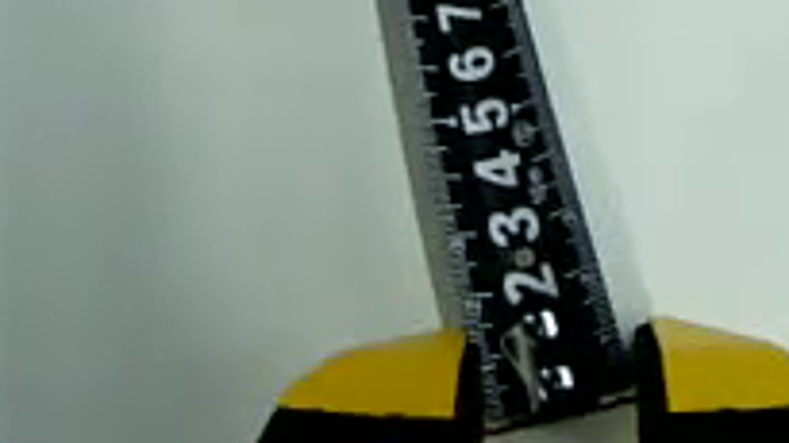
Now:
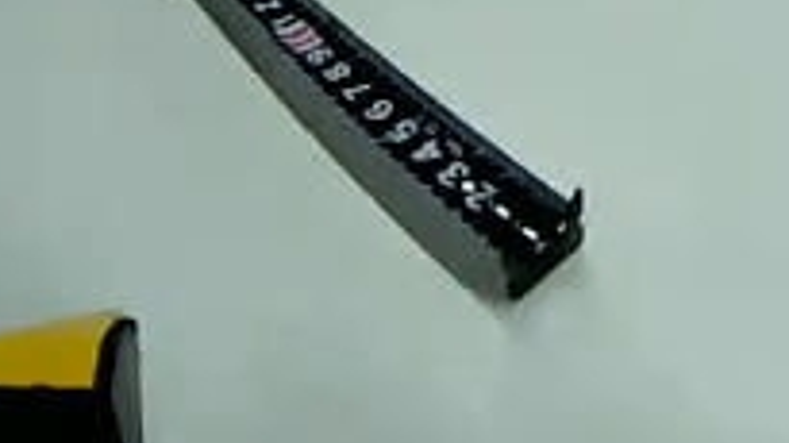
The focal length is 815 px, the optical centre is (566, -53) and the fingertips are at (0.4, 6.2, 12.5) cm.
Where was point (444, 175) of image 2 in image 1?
[484, 167]
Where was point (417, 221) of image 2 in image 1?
[425, 207]
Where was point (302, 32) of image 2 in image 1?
out of view
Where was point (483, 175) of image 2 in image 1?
[533, 197]
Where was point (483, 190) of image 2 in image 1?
[520, 219]
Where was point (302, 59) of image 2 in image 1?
out of view
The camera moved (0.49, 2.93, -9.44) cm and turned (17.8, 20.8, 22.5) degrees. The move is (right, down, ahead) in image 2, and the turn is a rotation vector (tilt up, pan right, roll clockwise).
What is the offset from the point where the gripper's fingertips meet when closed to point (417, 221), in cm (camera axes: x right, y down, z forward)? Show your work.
Same point in image 1: (425, 207)
Lens distortion: noticeable, but triangulation still works here
With the camera's turn undone = (425, 207) rotated by (-17.8, -20.8, -22.5) degrees = (245, 703)
Parallax in y = 703 - 221 = 482 px
Pixels from centre = 703 - (-53) = 756 px
Depth = (focal length · move down - pixels from centre · move ahead) / parallax = (815 · 2.93 - 756 · (-9.44)) / 482 = (2387.95 - (-7136.64)) / 482 = 9524.59 / 482 = 19.8 cm
Right of the camera ≈ -3.8 cm
Down from the camera ≈ 7.0 cm
From the fingertips = (right, down, depth) - fingertips = (-3.8, 7.0, 19.8) - (0.4, 6.2, 12.5) = (-4.2, 0.8, 7.3) cm
Would the fingertips close on that exact spot? no
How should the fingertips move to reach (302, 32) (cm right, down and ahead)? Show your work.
Same point in image 1: out of view, so can't triangulate
Estimated depth ≈ 23.1 cm
Right of the camera ≈ -7.8 cm
Down from the camera ≈ 2.5 cm
From the fingertips = (right, down, depth) - fingertips = (-7.8, 2.5, 23.1) - (0.4, 6.2, 12.5) = (-8.2, -3.7, 10.6) cm
Would the fingertips close on that exact spot? no
